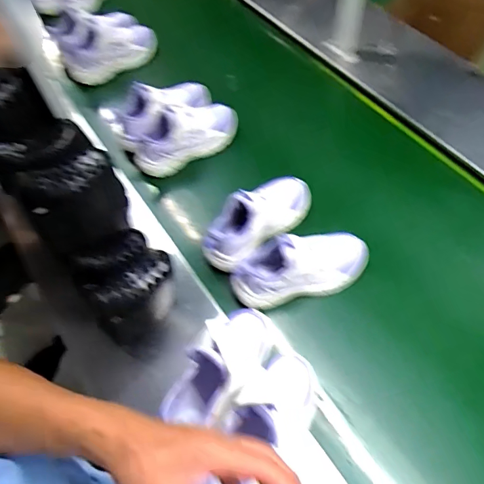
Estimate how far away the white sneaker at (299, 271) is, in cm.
69.7
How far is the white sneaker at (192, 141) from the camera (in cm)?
87.8
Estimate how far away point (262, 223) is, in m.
0.699
